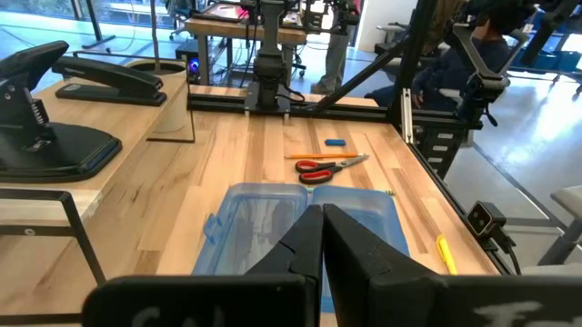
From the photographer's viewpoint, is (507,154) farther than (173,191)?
Yes

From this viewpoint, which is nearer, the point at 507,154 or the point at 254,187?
the point at 254,187

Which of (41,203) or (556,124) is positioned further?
(556,124)

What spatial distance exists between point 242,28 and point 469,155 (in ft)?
6.774

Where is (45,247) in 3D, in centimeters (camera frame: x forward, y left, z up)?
(39.5, 33.8, -11.1)

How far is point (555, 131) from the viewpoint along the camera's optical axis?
121.99 inches

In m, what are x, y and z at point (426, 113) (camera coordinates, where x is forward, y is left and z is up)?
(0.888, -0.402, 0.161)

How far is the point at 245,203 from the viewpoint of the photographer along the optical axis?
0.514 meters

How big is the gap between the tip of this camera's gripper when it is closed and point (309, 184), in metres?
0.470

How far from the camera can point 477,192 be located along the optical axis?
6.729 feet

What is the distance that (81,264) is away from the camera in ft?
1.249

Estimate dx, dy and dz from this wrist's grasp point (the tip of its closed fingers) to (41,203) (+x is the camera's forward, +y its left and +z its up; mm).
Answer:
(148, 234, -14)

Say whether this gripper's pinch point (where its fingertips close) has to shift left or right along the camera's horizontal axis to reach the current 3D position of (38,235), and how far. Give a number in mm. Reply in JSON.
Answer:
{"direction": "left", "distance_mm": 230}

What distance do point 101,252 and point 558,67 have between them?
4.842 m

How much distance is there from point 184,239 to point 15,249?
213 millimetres

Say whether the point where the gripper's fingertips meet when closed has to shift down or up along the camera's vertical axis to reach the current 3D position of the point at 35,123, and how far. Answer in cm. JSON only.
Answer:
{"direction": "up", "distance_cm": 6.7}

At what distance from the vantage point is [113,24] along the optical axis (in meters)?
3.699

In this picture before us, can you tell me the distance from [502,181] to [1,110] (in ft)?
8.749

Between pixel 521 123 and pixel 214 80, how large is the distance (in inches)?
127.80

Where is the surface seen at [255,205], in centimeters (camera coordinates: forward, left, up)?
(51.1, 6.6, -6.9)

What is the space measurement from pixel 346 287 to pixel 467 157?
109.52 inches

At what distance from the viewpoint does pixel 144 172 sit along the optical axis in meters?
0.556

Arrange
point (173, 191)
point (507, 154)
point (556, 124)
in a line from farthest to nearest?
point (556, 124)
point (507, 154)
point (173, 191)

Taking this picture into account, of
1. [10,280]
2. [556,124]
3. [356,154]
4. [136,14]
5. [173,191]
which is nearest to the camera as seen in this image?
[10,280]

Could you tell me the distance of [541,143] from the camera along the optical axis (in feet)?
9.272

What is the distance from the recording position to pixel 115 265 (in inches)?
15.16

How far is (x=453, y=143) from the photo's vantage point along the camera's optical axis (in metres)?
0.899
